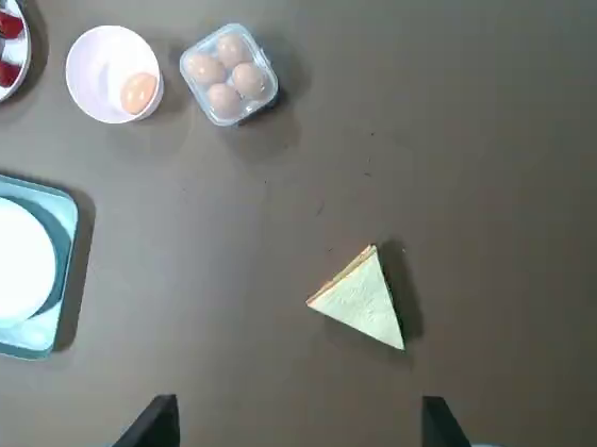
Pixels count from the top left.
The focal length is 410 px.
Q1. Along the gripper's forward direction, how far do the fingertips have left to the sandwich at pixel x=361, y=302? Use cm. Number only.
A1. 38.9

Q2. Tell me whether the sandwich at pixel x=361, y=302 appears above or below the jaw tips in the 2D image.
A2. Above

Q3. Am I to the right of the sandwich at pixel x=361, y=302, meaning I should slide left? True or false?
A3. False

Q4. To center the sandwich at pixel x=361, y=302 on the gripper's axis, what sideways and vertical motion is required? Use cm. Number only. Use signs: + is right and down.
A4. 5.4, 5.1

